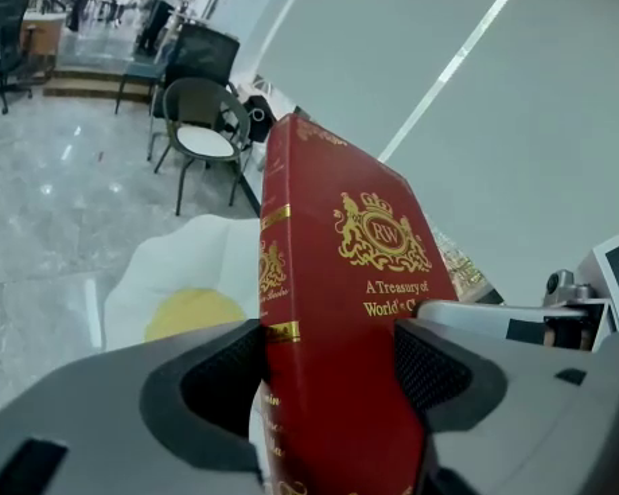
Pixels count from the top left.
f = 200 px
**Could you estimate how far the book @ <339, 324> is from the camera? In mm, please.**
87

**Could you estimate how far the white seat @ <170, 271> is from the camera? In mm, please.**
652

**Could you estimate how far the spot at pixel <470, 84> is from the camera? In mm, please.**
530

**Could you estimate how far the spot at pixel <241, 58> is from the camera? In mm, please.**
1418

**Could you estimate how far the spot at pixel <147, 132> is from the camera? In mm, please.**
1328

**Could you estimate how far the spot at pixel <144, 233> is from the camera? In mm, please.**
916

